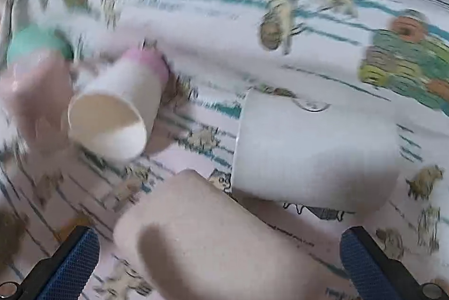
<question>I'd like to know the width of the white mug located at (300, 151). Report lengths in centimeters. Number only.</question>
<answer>7.2</answer>
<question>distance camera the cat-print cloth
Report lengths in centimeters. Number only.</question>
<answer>15.6</answer>
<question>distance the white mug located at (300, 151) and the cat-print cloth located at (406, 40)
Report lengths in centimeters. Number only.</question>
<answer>10.5</answer>
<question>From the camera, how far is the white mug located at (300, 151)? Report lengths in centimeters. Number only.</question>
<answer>17.7</answer>
